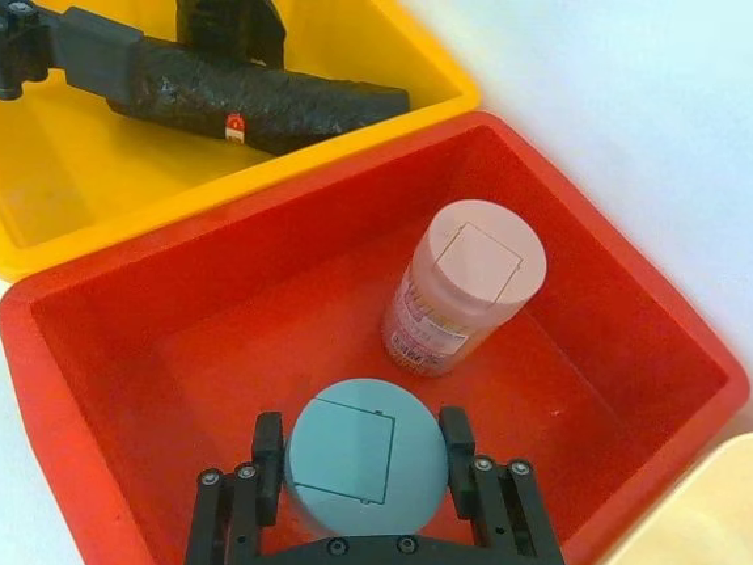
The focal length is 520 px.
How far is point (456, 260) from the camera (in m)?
0.195
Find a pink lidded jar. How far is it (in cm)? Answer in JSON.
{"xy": [460, 285], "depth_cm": 19.1}
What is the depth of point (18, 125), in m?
0.281
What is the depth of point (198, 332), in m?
0.246
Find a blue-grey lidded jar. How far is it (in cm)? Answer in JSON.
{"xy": [364, 463], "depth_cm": 15.2}
